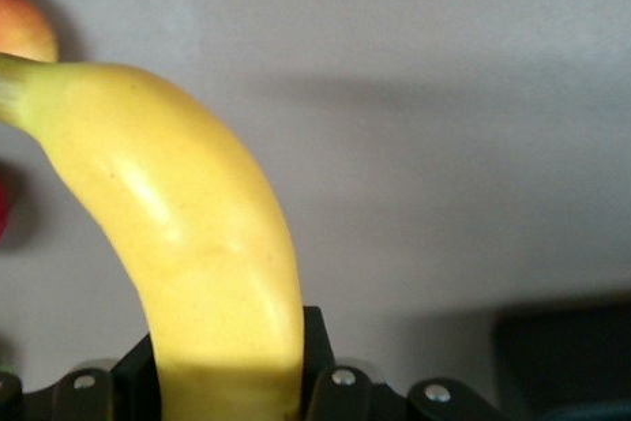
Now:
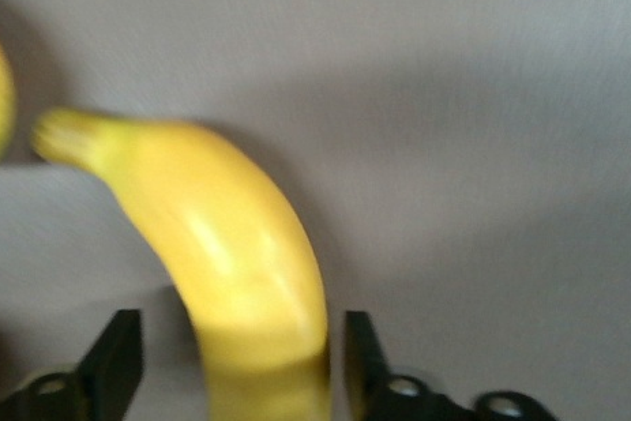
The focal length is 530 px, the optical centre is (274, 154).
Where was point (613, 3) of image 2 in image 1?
[359, 100]
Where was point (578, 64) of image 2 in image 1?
[334, 125]
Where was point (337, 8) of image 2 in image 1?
[224, 64]
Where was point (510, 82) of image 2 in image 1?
[299, 124]
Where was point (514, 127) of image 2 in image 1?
[295, 146]
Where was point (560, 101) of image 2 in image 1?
[321, 140]
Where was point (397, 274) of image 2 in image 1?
hidden
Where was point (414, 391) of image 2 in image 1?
on the gripper
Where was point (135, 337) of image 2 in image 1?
on the gripper
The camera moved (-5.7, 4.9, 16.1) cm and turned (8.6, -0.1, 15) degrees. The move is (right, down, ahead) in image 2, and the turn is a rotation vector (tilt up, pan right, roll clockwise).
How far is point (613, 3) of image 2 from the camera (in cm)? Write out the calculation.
Same point in image 1: (359, 100)
Lens distortion: small
With the camera's turn undone = (359, 100) rotated by (-8.6, 0.1, -15) degrees = (353, 159)
Shift in x = 353 - 613 = -260 px
Pixels from centre = 353 - 274 = 79 px
Depth = (focal length × move right - pixels from centre × move ahead) / shift = (530 × (-5.7) - 79 × 16.1) / (-260) = (-3021 - 1271.9) / (-260) = -4292.9 / (-260) = 16.5 cm
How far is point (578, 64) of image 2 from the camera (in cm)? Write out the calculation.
Same point in image 1: (334, 125)
Lens distortion: small
With the camera's turn undone = (334, 125) rotated by (-8.6, 0.1, -15) degrees = (336, 189)
Shift in x = 336 - 578 = -242 px
Pixels from centre = 336 - 274 = 62 px
Depth = (focal length × move right - pixels from centre × move ahead) / shift = (530 × (-5.7) - 62 × 16.1) / (-242) = (-3021 - 998.2) / (-242) = -4019.2 / (-242) = 16.6 cm
